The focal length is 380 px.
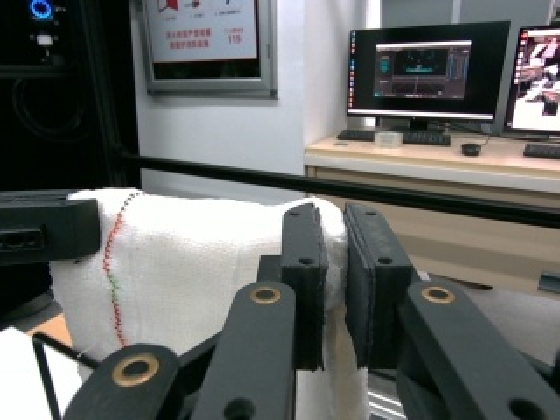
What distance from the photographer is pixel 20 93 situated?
4.421 feet

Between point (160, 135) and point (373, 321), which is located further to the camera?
point (160, 135)

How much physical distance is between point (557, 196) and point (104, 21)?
1.594m

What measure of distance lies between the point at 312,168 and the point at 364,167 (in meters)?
0.213

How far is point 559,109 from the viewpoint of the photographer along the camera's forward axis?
126.3 centimetres

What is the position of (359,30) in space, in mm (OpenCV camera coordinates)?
(339, -759, 1589)

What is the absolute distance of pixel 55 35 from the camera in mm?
1354

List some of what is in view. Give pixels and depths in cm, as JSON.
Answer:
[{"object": "towel", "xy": [196, 263], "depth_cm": 15.0}, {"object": "desk", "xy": [487, 165], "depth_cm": 112.2}]

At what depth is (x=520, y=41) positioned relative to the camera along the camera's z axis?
4.179 ft

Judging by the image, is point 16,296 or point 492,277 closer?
point 492,277

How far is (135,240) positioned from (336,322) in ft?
0.325

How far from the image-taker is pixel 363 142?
1473 mm

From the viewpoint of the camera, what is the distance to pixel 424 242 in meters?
1.320

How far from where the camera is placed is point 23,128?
4.525ft

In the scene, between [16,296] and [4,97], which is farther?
[16,296]

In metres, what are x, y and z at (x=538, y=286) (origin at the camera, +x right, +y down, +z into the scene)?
(0.820, 0.242, 1.163)

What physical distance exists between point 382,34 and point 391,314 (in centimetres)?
169.8

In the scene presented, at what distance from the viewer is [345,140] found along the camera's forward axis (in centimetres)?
151.0
